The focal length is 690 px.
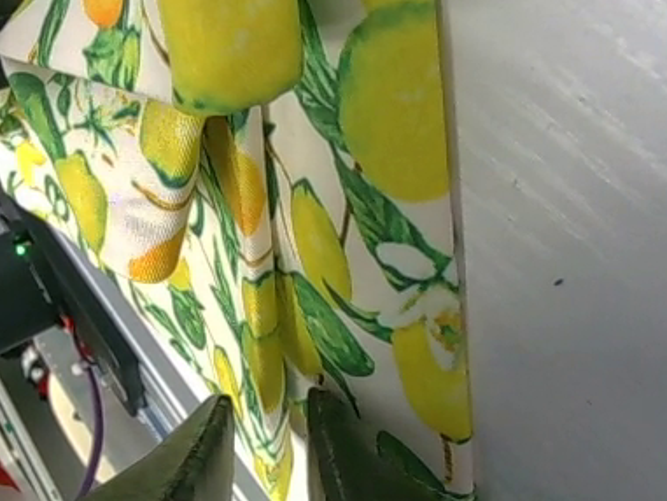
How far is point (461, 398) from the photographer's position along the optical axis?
4.17 inches

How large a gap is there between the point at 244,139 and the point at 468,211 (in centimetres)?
4.1

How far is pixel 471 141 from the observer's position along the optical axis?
0.271 feet

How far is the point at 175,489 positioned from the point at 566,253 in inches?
2.26

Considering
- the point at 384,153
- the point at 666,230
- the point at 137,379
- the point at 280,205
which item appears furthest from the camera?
the point at 137,379

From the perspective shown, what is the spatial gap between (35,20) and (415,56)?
0.07 metres

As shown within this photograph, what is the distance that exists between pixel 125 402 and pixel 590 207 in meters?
0.36

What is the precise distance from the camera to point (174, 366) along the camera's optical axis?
10.98 inches

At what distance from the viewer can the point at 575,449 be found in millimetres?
91

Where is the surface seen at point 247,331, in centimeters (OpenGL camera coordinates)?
(-1.8, -1.7, -14.5)

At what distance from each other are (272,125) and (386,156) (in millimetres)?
25

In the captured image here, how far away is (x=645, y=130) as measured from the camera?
65 mm

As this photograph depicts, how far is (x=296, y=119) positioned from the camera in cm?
10.4

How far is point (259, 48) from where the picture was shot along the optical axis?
0.07 metres

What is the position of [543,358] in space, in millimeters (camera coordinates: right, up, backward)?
(27, -14, -89)

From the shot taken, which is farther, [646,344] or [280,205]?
[280,205]

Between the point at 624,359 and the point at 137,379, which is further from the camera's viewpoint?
the point at 137,379

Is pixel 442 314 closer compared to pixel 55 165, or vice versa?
pixel 442 314

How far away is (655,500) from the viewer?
0.271ft

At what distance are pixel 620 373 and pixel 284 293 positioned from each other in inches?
2.76

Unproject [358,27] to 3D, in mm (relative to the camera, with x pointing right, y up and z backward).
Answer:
(3, 26, -85)

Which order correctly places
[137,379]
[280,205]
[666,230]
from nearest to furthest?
[666,230] < [280,205] < [137,379]

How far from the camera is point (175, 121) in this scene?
0.10 m
